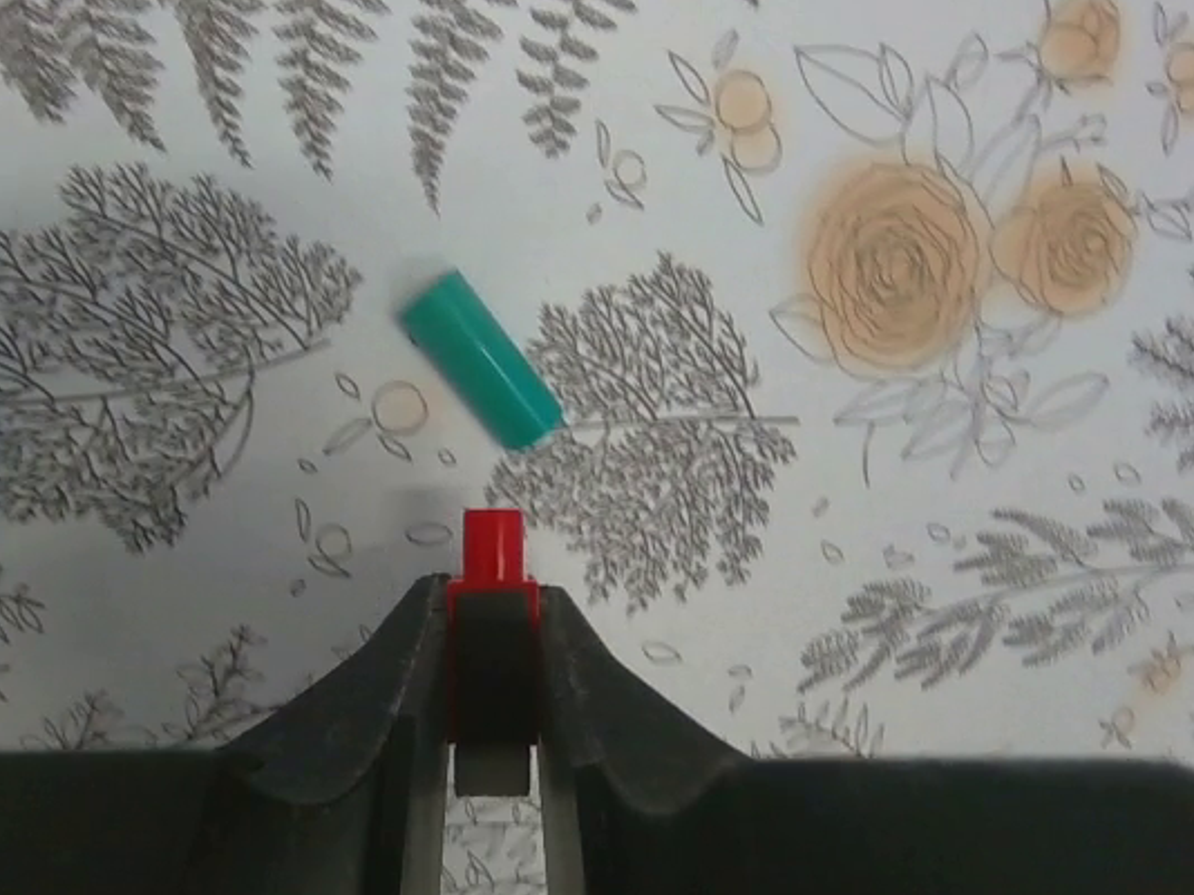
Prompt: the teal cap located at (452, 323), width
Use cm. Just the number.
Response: 1.2

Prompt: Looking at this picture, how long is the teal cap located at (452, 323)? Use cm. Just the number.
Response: 3.0

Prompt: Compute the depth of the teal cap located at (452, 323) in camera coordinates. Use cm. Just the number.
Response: 14.1

